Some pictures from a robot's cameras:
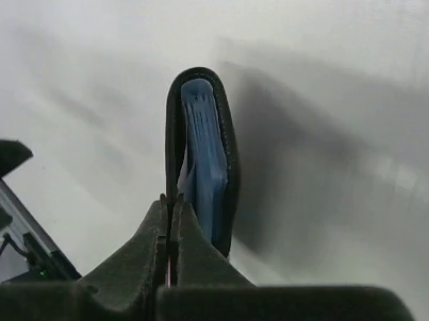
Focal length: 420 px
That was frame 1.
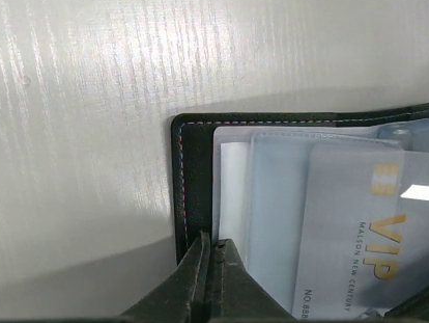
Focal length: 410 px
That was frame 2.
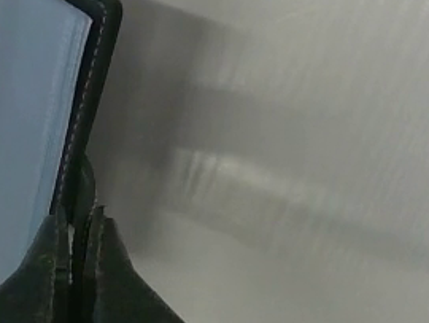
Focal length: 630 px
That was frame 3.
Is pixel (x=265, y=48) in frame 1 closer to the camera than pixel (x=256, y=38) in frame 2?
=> No
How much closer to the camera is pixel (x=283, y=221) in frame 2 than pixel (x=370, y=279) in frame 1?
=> 0.035m
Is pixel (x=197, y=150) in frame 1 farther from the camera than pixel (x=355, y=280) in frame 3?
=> No
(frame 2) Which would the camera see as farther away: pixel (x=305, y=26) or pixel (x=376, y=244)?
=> Pixel (x=305, y=26)
